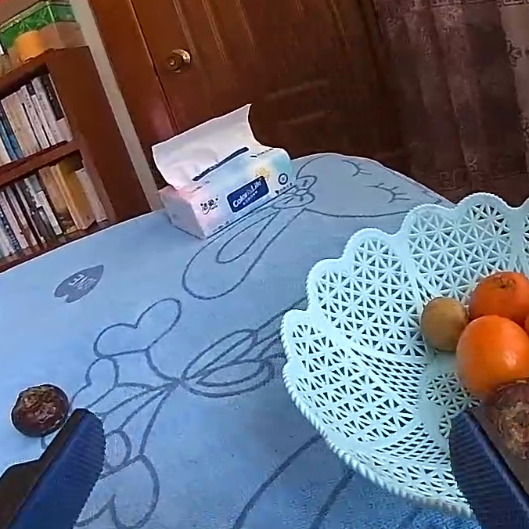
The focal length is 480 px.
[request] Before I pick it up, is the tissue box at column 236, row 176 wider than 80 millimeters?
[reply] Yep.
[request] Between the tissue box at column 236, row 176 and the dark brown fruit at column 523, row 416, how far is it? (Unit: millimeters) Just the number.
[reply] 390
